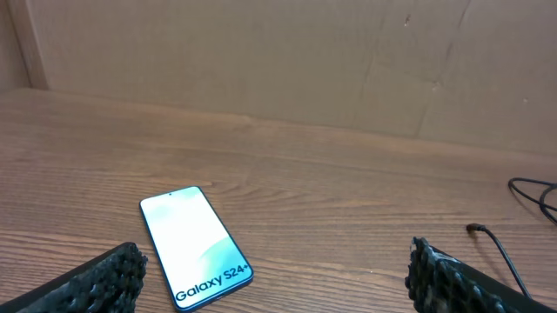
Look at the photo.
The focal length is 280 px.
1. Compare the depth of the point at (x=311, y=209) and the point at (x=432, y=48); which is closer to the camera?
The point at (x=311, y=209), I think.
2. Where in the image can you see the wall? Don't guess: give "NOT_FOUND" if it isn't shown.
(x=262, y=62)
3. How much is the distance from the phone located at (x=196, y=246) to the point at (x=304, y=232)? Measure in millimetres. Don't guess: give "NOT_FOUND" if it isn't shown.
About 125 mm, straight-line.
